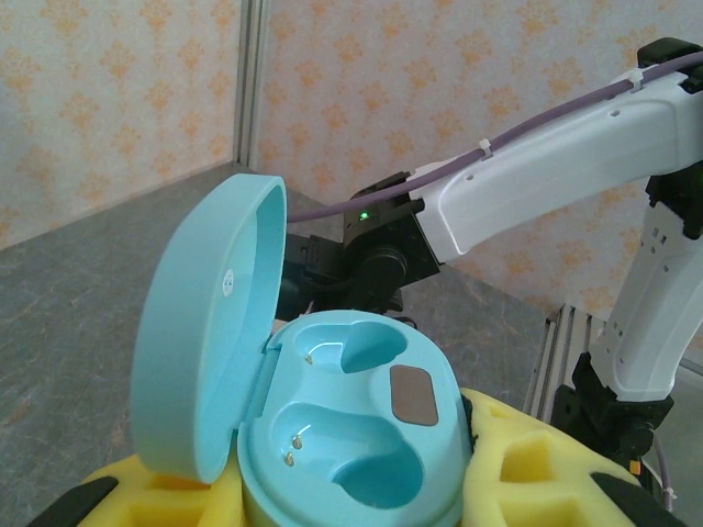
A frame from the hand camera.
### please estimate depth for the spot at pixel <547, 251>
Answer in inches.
29.5 inches

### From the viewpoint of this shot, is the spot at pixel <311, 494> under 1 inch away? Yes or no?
No

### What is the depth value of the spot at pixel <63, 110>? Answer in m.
0.594 metres

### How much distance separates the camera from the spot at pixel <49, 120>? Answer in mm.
585 millimetres

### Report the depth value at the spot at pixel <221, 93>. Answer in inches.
33.2 inches

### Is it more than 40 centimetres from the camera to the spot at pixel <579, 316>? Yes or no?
Yes

